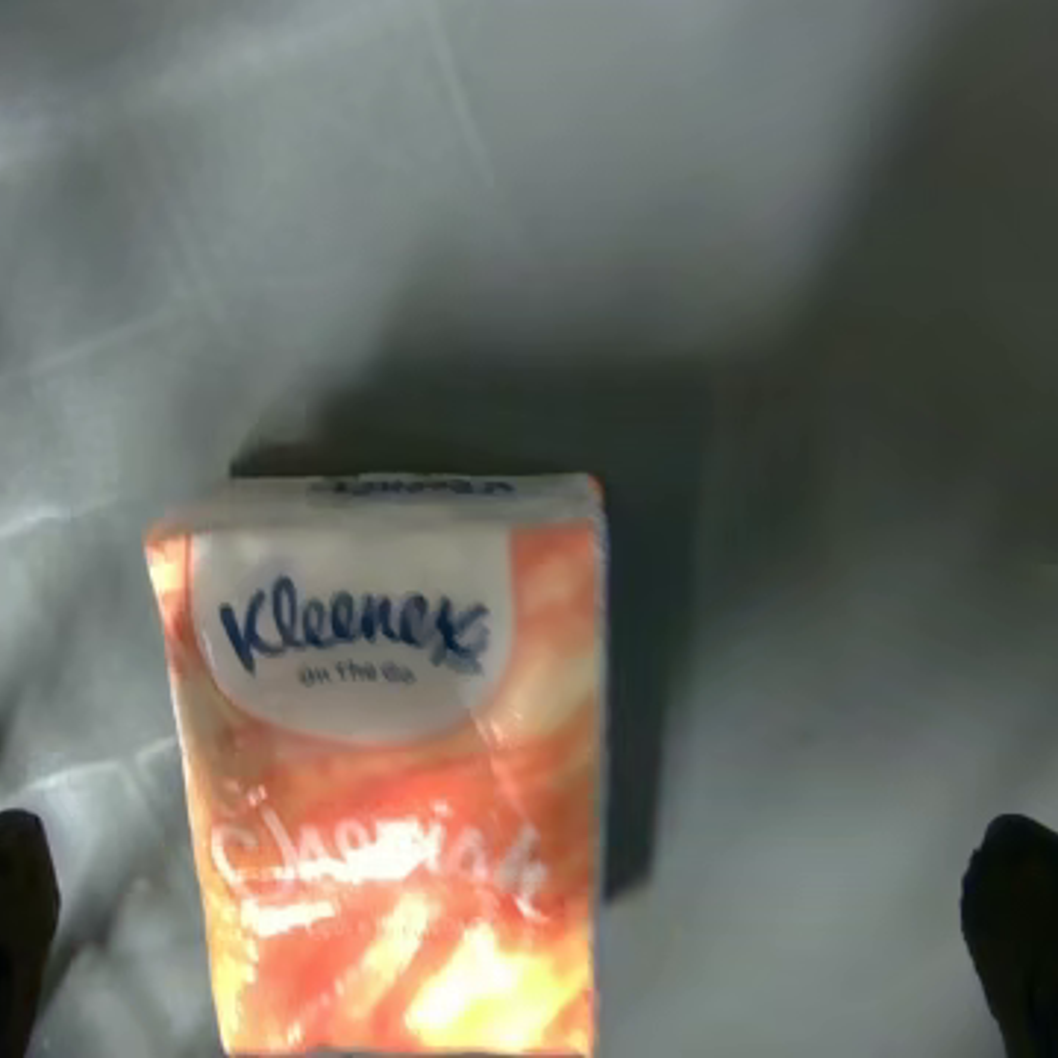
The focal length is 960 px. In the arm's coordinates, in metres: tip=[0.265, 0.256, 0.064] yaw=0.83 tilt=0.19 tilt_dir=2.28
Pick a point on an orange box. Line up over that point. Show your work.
Orange box: at (380, 601)
Going straight down, the gripper lands at: (490, 808)
Offset right in the image: about -0.012 m
Offset up in the image: about 0.025 m
Image right, in the arm's axes = (cos(yaw), sin(yaw)) = (cos(0.83), sin(0.83)) = (0.675, 0.738)
Image up, in the arm's axes = (-sin(yaw), cos(yaw)) = (-0.738, 0.675)
Move = offset right * image right + offset up * image up = -0.012 * (0.675, 0.738) + 0.025 * (-0.738, 0.675) = (-0.027, 0.008) m
New position = tip + move = (0.265, 0.256) + (-0.027, 0.008) = (0.238, 0.264) m
Length of the move = sqrt((-0.027)^2 + 0.008^2) = 0.028 m
Lined up before moving (within 0.02 m)? 0.028 >= 0.02, so no
